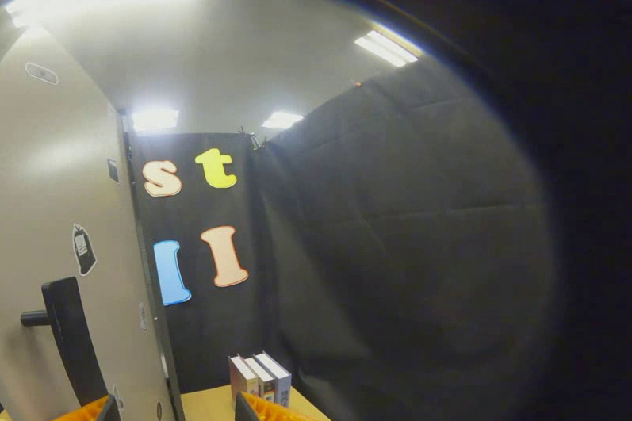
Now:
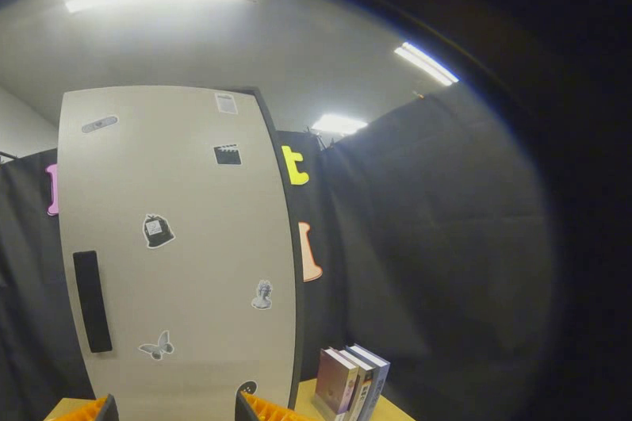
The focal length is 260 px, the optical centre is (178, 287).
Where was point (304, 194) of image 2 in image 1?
[232, 197]
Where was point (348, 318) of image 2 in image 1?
[280, 319]
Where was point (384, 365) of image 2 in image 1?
[285, 376]
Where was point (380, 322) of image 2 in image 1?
[312, 322]
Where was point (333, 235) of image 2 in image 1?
[261, 236]
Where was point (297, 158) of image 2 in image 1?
[226, 161]
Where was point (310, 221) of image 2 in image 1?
[235, 224]
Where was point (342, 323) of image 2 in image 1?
[274, 325]
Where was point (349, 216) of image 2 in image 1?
[278, 216]
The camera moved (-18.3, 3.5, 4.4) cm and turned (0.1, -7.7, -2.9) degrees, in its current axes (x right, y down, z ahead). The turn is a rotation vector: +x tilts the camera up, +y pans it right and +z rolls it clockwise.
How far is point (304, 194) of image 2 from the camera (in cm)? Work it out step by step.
Match in image 1: (232, 197)
Lens distortion: too large to triangulate
Depth by eye ≈ 111.0 cm
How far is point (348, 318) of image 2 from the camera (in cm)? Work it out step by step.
Match in image 1: (280, 319)
Lens distortion: too large to triangulate
Depth by eye ≈ 106.9 cm
